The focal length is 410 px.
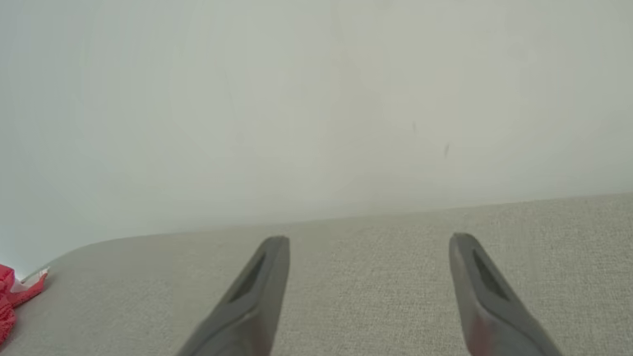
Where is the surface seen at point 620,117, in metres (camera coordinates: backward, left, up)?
(-0.385, -0.312, 0.065)

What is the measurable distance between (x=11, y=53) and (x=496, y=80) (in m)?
0.725

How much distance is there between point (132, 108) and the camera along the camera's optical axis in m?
0.666

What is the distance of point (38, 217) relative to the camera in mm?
900

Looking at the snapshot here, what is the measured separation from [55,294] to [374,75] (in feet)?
1.519

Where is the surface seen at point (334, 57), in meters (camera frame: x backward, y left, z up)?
(-0.500, -0.024, 0.139)

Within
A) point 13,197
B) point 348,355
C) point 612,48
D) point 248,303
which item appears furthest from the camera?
point 13,197

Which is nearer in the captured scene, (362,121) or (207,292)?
(207,292)

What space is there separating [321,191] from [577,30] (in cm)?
35.9

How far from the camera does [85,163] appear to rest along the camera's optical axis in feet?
2.508

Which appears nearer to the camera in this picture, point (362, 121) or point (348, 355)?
point (348, 355)

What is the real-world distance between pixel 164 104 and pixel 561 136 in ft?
1.734

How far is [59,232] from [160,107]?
441 millimetres

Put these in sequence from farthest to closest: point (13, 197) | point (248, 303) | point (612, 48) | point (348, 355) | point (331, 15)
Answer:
point (13, 197), point (331, 15), point (612, 48), point (348, 355), point (248, 303)

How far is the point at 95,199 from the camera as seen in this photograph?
799mm

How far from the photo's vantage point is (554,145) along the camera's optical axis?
1.388 ft

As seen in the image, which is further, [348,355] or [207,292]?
[207,292]

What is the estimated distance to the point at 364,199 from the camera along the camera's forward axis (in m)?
0.558

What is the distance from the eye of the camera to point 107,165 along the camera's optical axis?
2.447 feet

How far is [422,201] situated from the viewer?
0.521 m

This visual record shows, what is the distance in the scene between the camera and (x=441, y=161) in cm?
48.9

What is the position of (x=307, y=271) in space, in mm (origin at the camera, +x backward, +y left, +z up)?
(-360, 8, -83)

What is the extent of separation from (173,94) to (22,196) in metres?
0.489
